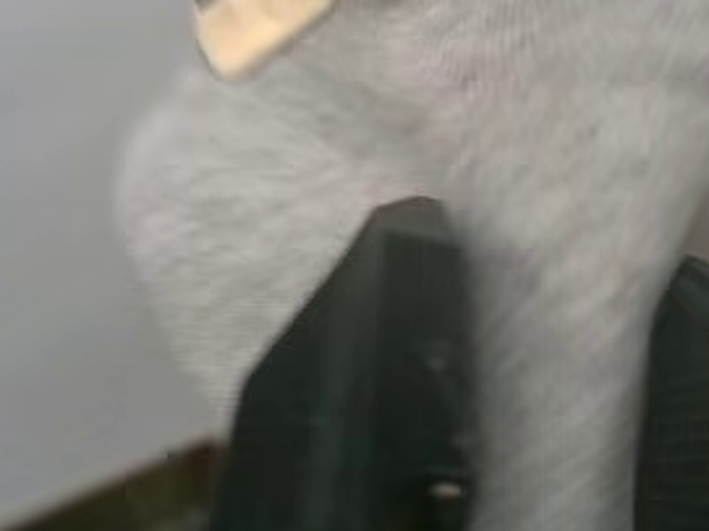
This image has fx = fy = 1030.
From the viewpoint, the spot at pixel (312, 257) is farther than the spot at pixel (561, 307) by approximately 2.8 centimetres.
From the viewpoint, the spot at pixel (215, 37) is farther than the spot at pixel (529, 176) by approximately 3.1 centimetres.
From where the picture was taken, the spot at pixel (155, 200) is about 12.1 centimetres away.
